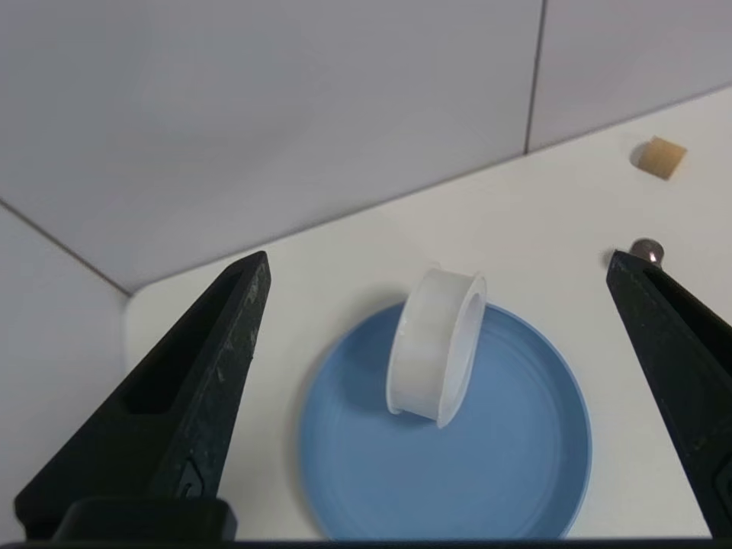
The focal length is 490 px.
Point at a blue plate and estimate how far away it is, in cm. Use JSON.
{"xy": [481, 479], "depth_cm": 33.8}
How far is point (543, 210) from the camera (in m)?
0.444
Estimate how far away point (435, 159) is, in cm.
44.3
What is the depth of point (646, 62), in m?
0.422
